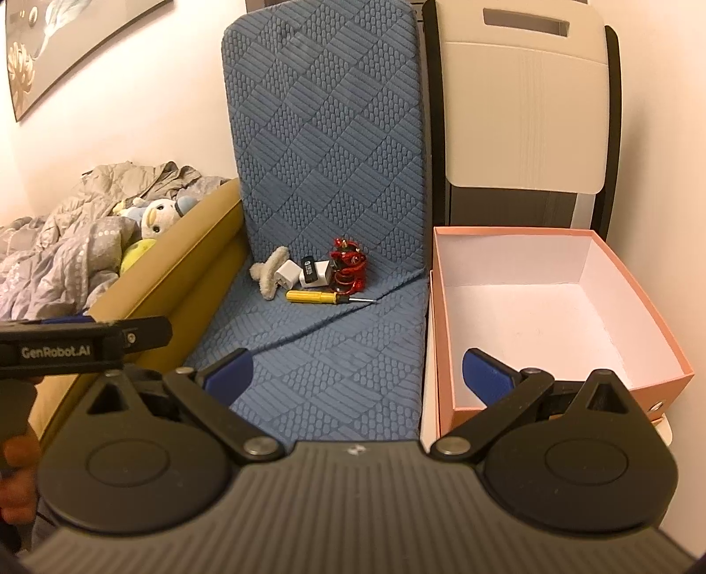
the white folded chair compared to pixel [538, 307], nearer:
The white folded chair.
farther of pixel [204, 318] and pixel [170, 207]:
Pixel [170, 207].
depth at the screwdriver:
546 millimetres.
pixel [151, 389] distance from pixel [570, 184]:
573 millimetres.
